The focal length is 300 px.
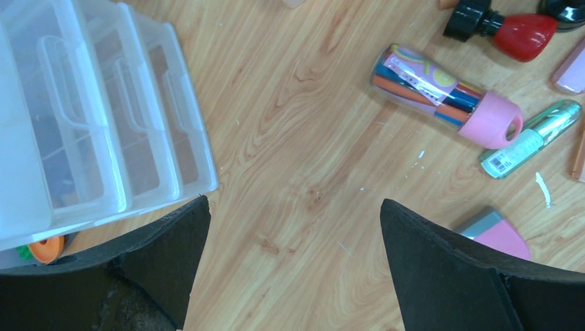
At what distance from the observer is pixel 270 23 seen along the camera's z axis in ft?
1.15

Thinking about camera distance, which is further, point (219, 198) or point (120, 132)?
point (219, 198)

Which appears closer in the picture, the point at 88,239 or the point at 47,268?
the point at 47,268

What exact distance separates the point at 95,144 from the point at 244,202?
0.18 m

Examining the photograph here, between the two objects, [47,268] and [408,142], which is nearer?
[47,268]

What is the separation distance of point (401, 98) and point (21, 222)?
1.004ft

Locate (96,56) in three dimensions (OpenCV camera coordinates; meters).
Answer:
(-0.193, -0.108, 0.283)

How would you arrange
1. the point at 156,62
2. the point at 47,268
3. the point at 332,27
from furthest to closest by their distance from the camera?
the point at 156,62, the point at 332,27, the point at 47,268

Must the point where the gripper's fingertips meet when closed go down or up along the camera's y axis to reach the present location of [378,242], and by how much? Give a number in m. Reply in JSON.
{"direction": "down", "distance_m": 0.063}

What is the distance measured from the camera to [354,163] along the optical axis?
1.067 ft

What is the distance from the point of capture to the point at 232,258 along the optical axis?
1.299 feet

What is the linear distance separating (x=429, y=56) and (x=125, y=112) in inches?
12.02

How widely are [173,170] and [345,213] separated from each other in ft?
0.64

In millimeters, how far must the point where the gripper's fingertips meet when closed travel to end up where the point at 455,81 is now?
192

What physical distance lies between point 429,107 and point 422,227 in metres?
0.19

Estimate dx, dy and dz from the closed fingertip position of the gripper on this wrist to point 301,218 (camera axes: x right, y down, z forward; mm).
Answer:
(5, 42, 205)

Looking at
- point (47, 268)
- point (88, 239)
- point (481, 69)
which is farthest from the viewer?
point (88, 239)

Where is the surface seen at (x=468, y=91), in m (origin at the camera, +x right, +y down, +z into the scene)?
(0.142, -0.065, 0.248)

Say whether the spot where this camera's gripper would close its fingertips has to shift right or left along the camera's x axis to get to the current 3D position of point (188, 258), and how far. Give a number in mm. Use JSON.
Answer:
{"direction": "left", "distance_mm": 42}

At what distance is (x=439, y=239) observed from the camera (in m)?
0.09

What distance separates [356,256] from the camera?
1.090ft

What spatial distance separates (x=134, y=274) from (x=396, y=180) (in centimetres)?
27.4

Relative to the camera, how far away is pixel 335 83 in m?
0.33

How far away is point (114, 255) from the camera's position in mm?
77

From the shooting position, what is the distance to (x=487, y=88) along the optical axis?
27.3cm

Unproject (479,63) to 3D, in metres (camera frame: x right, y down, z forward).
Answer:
(0.168, -0.098, 0.274)

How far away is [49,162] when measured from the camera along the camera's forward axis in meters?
0.22
